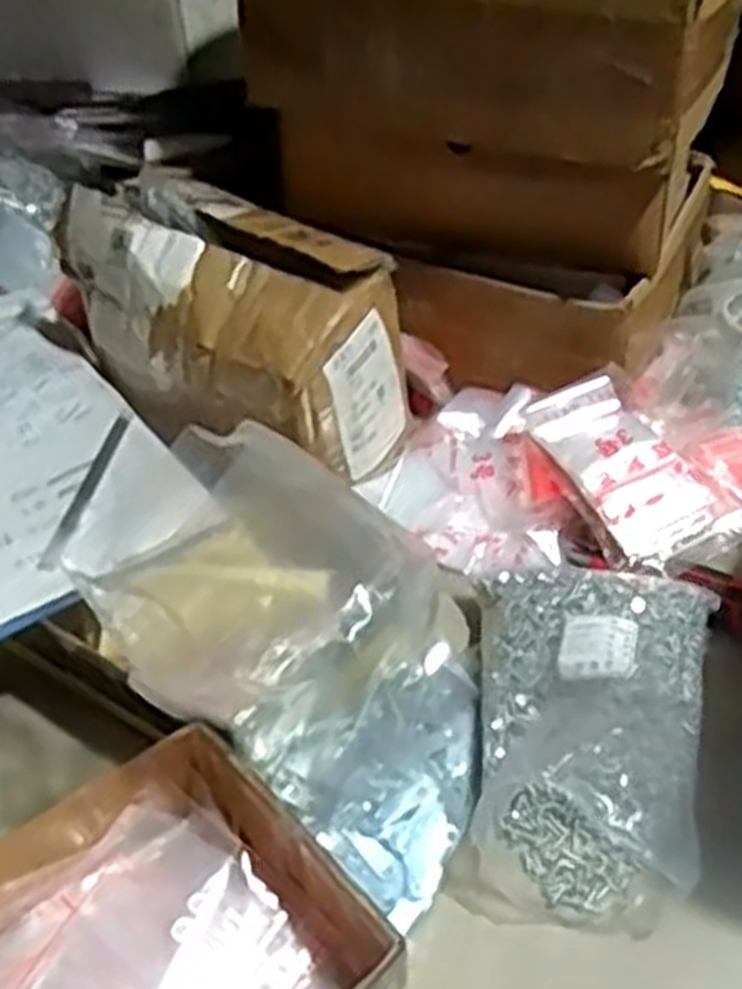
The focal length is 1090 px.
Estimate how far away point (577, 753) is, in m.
0.599
